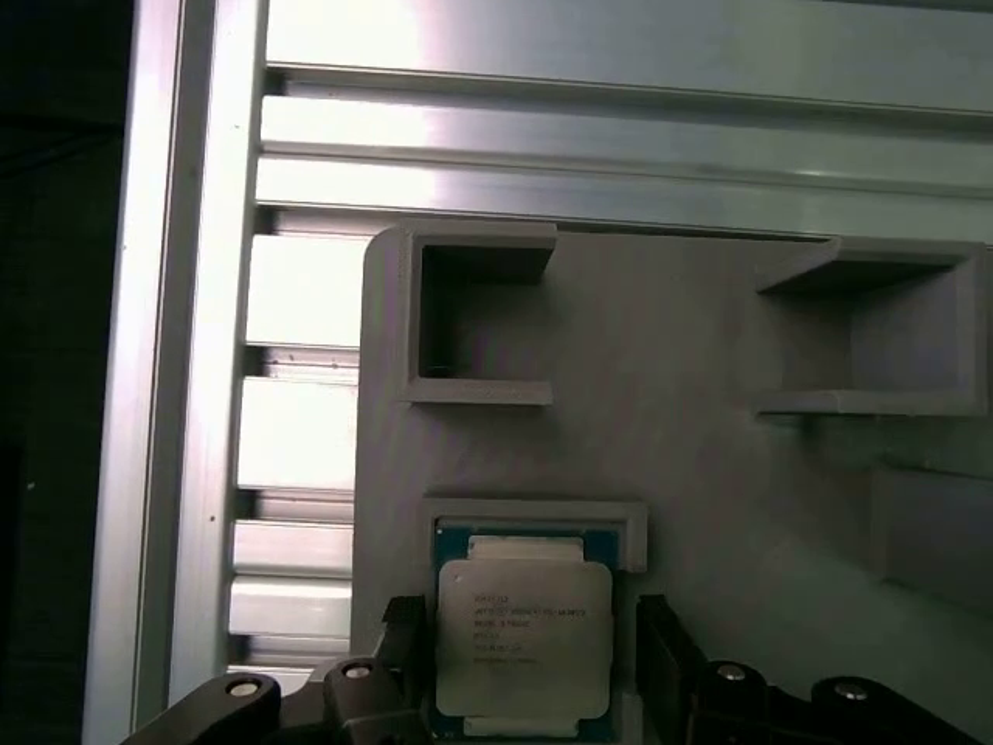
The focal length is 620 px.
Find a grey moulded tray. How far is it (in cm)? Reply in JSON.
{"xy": [880, 318], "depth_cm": 15.7}
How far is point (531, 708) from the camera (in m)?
0.149
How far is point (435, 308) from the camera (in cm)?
15.9
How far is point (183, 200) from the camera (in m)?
0.173
